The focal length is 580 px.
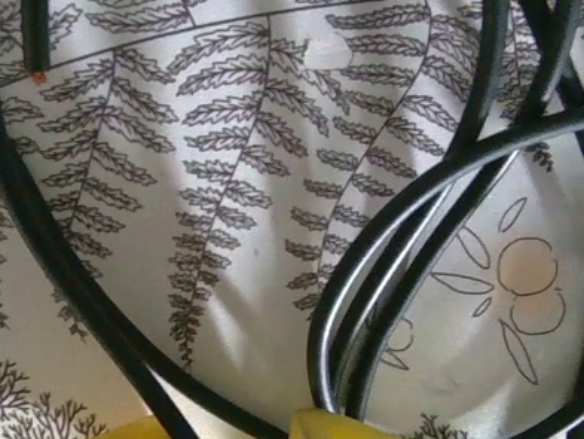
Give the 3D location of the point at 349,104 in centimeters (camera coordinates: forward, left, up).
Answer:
(9.4, -0.9, 1.8)

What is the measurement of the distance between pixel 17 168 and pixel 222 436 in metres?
0.055

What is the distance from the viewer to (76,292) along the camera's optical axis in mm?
87

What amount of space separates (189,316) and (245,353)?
0.011 metres

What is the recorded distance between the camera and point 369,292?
0.312 ft

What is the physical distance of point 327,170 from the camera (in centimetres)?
9.4

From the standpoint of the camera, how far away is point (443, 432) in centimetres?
10.2

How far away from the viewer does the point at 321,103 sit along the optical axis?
0.304ft

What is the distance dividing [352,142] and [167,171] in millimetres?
30

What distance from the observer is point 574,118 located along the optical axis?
0.310 feet

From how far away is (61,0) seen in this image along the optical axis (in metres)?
0.085

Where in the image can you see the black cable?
(349, 319)

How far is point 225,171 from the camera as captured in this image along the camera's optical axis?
0.091 meters

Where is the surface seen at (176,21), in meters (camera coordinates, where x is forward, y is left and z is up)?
(0.088, 0.018, 0.030)

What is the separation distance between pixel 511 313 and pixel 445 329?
0.039 feet
